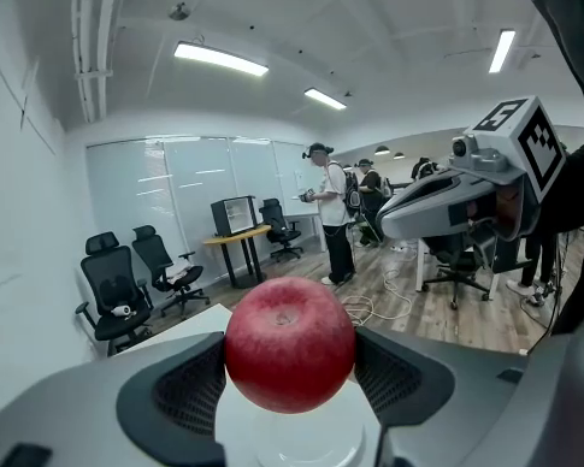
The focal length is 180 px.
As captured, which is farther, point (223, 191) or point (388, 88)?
point (388, 88)

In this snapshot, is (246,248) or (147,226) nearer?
(147,226)

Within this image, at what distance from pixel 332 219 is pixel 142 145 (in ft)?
8.773

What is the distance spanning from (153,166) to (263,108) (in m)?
2.484

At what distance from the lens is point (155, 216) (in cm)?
212.2

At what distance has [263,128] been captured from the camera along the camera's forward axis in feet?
11.247

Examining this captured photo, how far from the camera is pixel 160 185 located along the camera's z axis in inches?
84.94

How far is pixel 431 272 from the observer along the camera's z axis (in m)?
1.789

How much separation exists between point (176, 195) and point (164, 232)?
56.0 cm

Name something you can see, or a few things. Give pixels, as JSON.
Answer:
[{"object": "apple", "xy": [290, 344]}, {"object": "small white plate", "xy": [308, 454]}]

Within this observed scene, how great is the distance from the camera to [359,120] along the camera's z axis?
4201 mm

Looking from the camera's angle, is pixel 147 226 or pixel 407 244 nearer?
pixel 147 226

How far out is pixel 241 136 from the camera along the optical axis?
10.084ft

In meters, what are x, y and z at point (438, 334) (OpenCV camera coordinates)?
(1.054, 0.696, 0.982)

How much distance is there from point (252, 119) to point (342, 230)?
287.5cm

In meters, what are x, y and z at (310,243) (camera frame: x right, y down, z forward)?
(0.399, 0.224, 3.987)

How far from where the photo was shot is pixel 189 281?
6.210 ft

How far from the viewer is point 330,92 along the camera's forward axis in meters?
3.680
